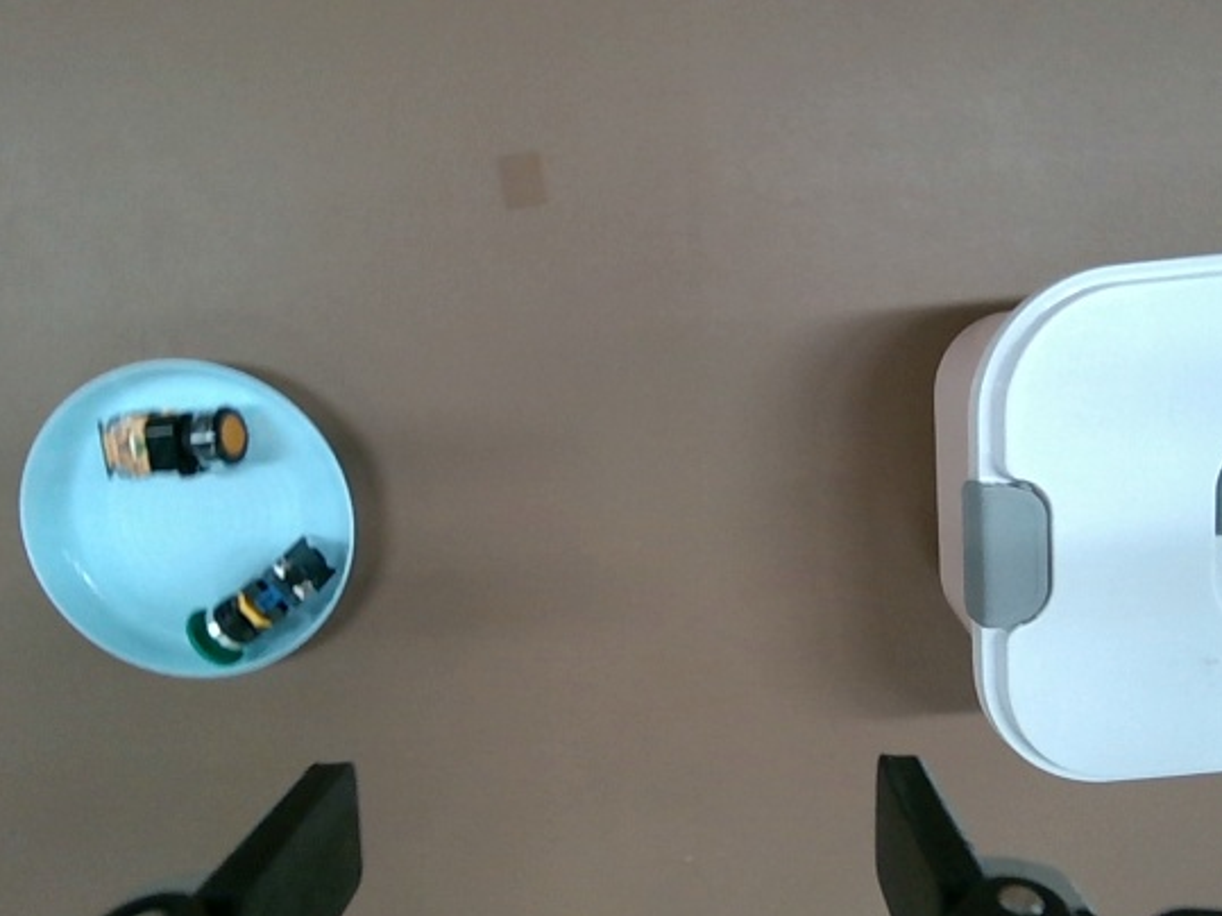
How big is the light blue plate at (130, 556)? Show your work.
Real span ≈ 18.3 cm
Edges: (21, 519), (352, 519)
Span in pixels = 352 − 21 = 331 px
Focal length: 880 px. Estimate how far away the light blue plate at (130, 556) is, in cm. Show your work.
Depth = focal length × real span / span in pixels = 880 × 18.3 / 331 = 48.7 cm
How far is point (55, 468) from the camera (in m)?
0.496
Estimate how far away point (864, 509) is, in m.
0.531
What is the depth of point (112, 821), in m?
0.545
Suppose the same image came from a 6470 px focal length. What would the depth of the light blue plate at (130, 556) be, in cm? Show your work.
Depth = focal length × real span / span in pixels = 6470 × 18.3 / 331 = 357.7 cm
